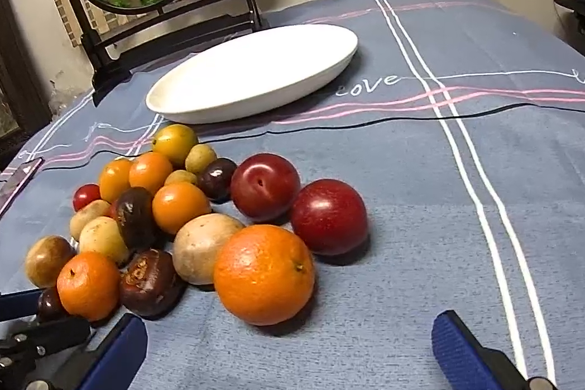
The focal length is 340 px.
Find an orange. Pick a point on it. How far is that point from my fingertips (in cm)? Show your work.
Where the fingertips would meet: at (293, 311), depth ≈ 12.9 cm
Orange: at (265, 267), depth ≈ 13.7 cm
Ahead = object depth − fingertip depth = 13.7 − 12.9 = 0.8 cm
Right of the fingertips ≈ -1.1 cm
Down from the fingertips ≈ -1.6 cm
Straight-line distance = √(ahead² + right² + down²) = √(0.8² + (-1.1)² + (-1.6)²) = 2.1 cm
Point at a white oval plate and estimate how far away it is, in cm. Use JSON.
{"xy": [262, 70], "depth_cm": 40.7}
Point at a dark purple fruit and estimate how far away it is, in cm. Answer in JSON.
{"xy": [150, 282], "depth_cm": 17.3}
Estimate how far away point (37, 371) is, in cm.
16.4
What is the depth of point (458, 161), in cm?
20.3
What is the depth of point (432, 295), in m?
0.146
